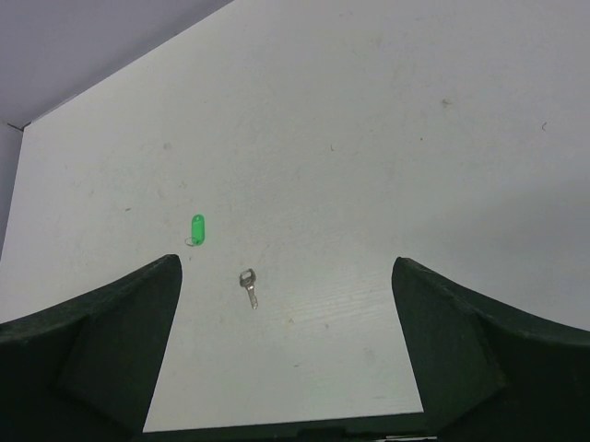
Query: How far should the hand move laterally to line up with the tiny silver key? Tell me briefly.
Result: About 0.058 m to the left.
Query: Along the gripper's pointing direction, would the tiny silver key lie beyond a 0.3 m advance? Reply YES or NO.
Result: NO.
